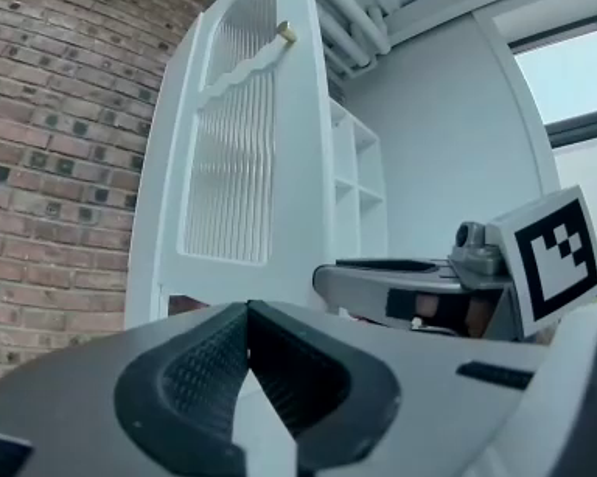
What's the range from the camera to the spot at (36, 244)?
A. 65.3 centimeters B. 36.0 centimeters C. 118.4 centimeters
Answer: B
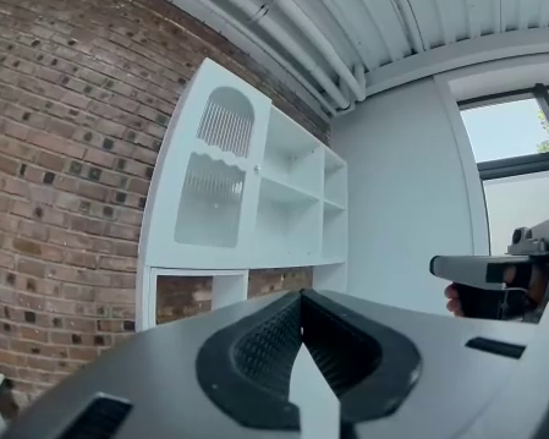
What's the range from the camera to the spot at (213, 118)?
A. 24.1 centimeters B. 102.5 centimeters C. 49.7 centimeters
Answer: C
